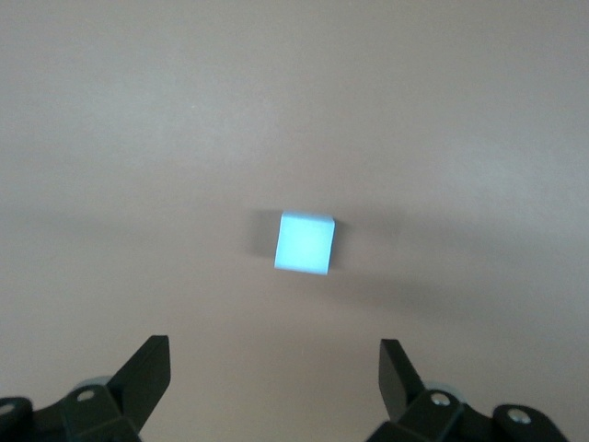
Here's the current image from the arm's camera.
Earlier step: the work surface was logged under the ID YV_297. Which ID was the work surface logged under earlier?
It was logged under YV_297.
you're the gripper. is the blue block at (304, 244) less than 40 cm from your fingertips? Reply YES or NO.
YES
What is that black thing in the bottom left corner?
It's one of the robot gripper's fingers.
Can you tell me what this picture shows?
A light blue block sits on a plain, pale greyish surface, with two black gripper fingers reaching in from the bottom corners.
